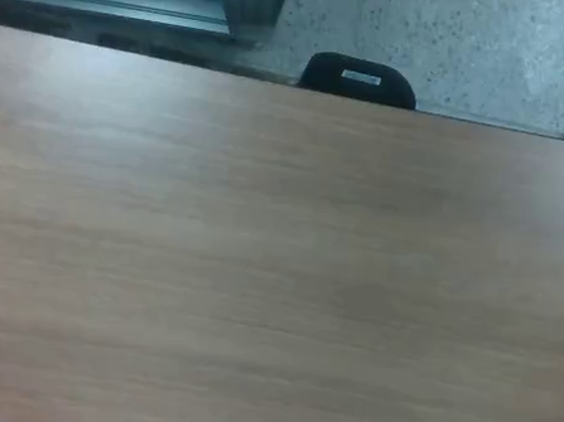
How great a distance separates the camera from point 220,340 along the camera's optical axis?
58.8cm

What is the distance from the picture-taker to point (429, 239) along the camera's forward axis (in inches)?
23.00

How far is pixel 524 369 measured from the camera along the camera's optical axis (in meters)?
0.602

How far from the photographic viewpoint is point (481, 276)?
0.590 meters

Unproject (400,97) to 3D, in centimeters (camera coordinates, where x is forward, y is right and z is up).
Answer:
(86.7, 13.3, 12.8)

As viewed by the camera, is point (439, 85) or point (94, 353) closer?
point (94, 353)

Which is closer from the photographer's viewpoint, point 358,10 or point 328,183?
point 328,183

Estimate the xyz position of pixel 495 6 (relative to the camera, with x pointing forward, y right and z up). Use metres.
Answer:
(1.259, 0.346, 0.332)

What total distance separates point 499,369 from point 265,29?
20.59 inches

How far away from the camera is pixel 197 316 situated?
584mm

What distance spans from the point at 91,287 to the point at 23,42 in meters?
0.184

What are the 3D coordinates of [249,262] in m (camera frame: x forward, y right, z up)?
(0.581, -0.025, -0.039)

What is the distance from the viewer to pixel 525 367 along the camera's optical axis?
60.2 cm

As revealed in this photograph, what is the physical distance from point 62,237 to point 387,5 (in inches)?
32.62

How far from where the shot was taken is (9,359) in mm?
583

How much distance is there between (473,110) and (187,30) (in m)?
0.485

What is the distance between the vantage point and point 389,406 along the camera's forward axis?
1.973 feet

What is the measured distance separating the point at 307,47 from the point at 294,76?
0.166 feet

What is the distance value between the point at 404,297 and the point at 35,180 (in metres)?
0.288

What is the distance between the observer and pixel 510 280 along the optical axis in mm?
591

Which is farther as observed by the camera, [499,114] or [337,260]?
[499,114]
